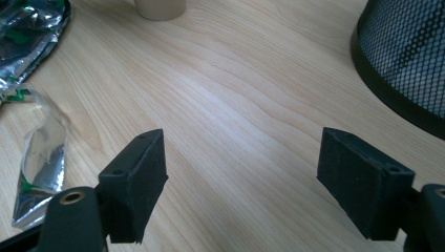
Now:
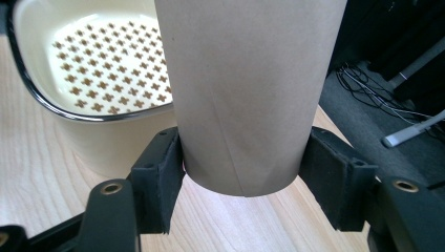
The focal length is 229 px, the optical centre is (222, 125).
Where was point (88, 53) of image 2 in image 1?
out of view
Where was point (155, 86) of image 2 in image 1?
out of view
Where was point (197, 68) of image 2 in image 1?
out of view
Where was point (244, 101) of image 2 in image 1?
out of view
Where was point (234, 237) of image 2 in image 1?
out of view
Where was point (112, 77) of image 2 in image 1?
out of view
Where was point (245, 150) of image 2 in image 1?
out of view
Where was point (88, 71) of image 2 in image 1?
out of view
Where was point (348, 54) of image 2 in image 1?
out of view
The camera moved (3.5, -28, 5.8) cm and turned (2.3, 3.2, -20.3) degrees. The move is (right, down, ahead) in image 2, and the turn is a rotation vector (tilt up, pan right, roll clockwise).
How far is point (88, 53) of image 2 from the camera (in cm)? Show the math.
Match in image 1: out of view, so can't triangulate
Estimated depth ~ 18.8 cm
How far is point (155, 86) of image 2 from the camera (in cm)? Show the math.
Match in image 1: out of view, so can't triangulate
Estimated depth ~ 18.4 cm
